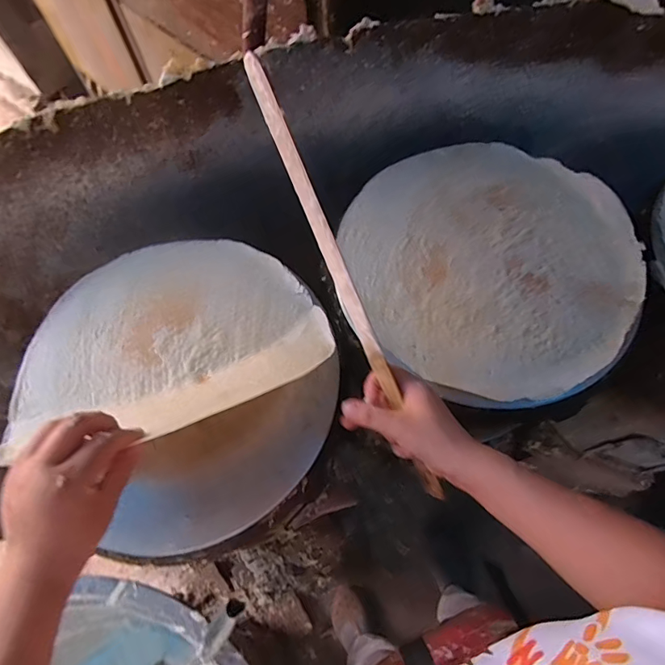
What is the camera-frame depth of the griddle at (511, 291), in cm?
56.6
